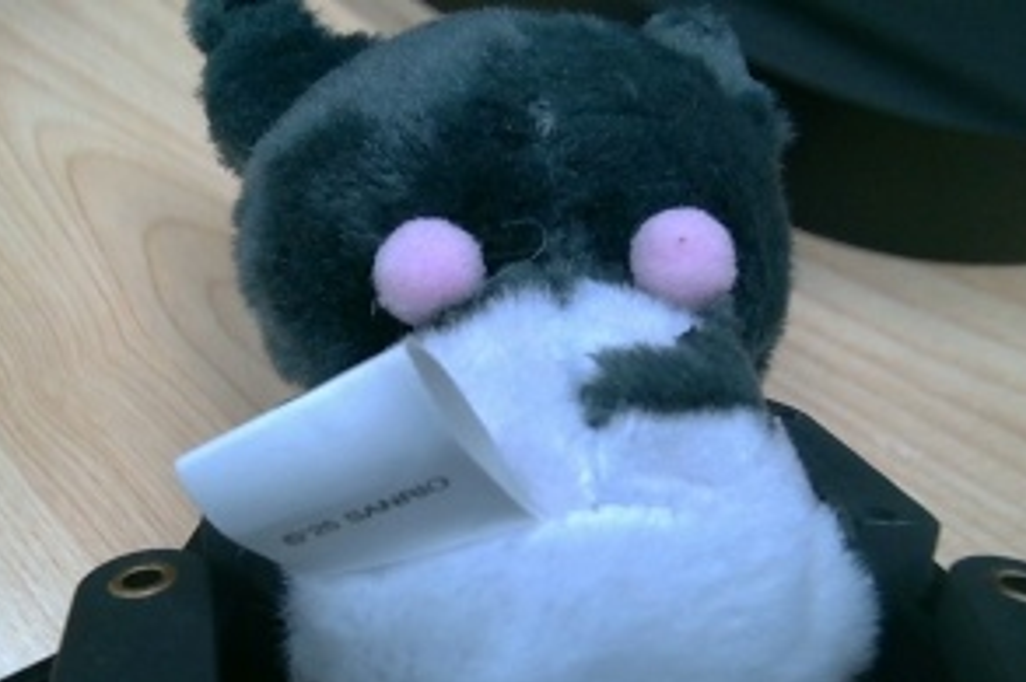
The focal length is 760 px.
**Reading the scene right to left like a line of text, which comes first, the white paper tag at column 358, row 480 or the plush toy at column 576, row 680?**
the plush toy

**If a level laser beam moves upward across the image from its bottom, which of the plush toy at column 576, row 680 or the white paper tag at column 358, row 480 does it cross first?**
the plush toy

**Assuming the lens faces south, is the white paper tag at column 358, row 480 east or west of the plush toy at column 576, row 680?**
east

